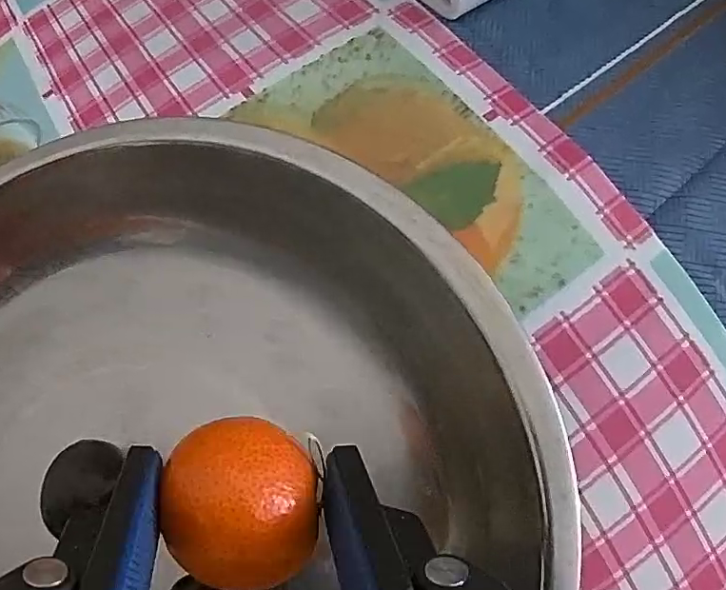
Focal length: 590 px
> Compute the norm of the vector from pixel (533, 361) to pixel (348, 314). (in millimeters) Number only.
54
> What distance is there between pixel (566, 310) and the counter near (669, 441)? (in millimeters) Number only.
46
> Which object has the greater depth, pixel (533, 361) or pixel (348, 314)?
pixel (348, 314)
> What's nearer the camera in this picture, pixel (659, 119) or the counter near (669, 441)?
counter near (669, 441)
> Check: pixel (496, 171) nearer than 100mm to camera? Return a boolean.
False
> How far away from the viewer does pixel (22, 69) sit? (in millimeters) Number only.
213
